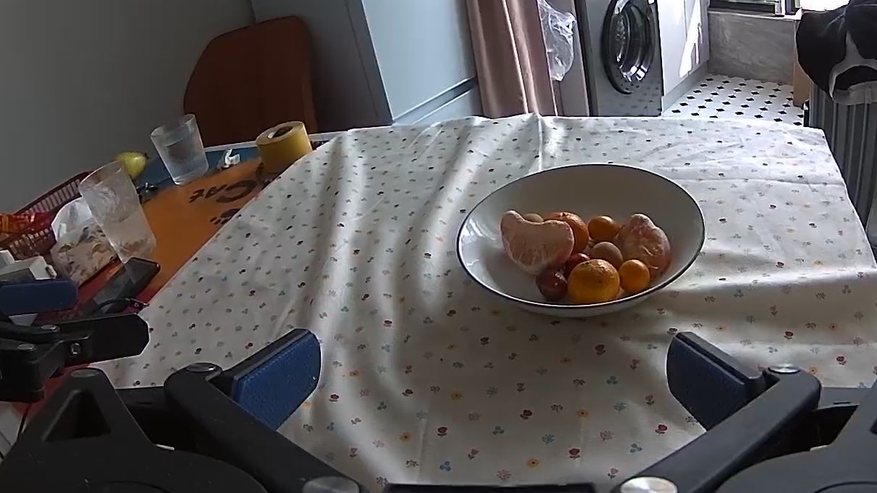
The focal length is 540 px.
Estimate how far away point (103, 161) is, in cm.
119.7
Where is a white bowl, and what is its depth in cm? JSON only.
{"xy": [618, 192], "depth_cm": 50.6}
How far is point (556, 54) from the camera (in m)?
1.749
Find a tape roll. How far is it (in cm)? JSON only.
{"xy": [284, 143], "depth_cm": 75.8}
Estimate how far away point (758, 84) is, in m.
2.586
